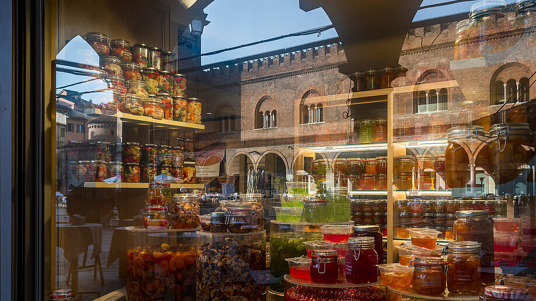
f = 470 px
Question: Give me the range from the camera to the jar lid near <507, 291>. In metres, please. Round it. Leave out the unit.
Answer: 1.08

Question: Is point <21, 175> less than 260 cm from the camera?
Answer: Yep

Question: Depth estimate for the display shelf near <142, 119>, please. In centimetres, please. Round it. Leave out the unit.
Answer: 220

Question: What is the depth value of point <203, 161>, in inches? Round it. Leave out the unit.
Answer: 98

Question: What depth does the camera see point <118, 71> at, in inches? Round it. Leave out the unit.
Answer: 84

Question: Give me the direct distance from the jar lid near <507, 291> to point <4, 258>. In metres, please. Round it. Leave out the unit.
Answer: 1.58

